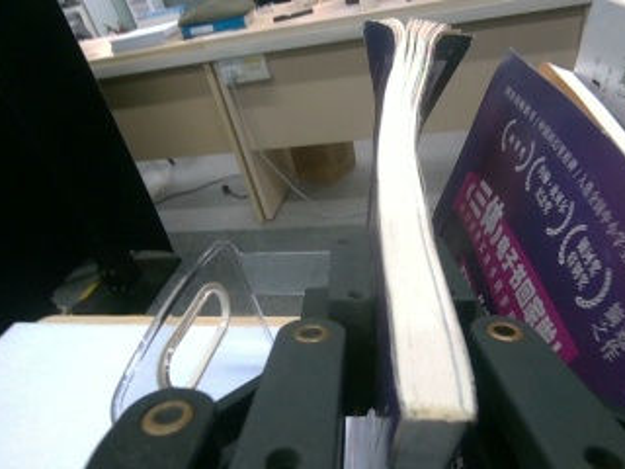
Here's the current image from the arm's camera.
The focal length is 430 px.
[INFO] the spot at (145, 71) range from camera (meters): 1.46
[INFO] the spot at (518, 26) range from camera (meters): 1.13
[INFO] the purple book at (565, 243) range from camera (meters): 0.12
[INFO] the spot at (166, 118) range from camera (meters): 1.57
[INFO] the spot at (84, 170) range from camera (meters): 1.33
